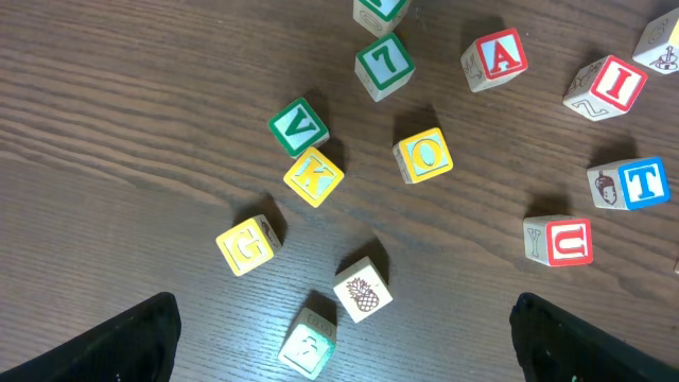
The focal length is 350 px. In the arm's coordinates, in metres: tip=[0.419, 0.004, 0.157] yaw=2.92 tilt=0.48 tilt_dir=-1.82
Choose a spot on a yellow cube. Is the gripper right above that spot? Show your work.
Yellow cube: pixel (314, 175)
Going straight down, the gripper lands at: (337, 240)
Error right in the picture ≈ -0.016 m
Error up in the picture ≈ 0.047 m
Picture right, in the arm's axes = (cos(yaw), sin(yaw)) = (cos(2.92), sin(2.92)) = (-0.976, 0.220)
Picture up, in the arm's axes = (-sin(yaw), cos(yaw)) = (-0.220, -0.976)
Move = error right · picture right + error up · picture up = -0.016 · (-0.976, 0.220) + 0.047 · (-0.220, -0.976) = (0.005, -0.049) m
Target = tip + move = (0.419, 0.004) + (0.005, -0.049) = (0.424, -0.045) m
Length of the move = √(0.005² + (-0.049)²) = 0.049 m
Lined up (within 0.02 m)? 0.049 ≥ 0.02, so no
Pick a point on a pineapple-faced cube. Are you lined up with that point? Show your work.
Pineapple-faced cube: pixel (362, 291)
Going straight down, the gripper lands at: (337, 240)
Error right in the picture ≈ 0.016 m
Error up in the picture ≈ -0.030 m
Picture right, in the arm's axes = (cos(yaw), sin(yaw)) = (cos(2.92), sin(2.92)) = (-0.976, 0.220)
Picture up, in the arm's axes = (-sin(yaw), cos(yaw)) = (-0.220, -0.976)
Move = error right · picture right + error up · picture up = 0.016 · (-0.976, 0.220) + (-0.030) · (-0.220, -0.976) = (-0.009, 0.033) m
Target = tip + move = (0.419, 0.004) + (-0.009, 0.033) = (0.410, 0.037) m
Length of the move = √((-0.009)² + 0.033²) = 0.034 m
Lined up (within 0.02 m)? 0.034 ≥ 0.02, so no
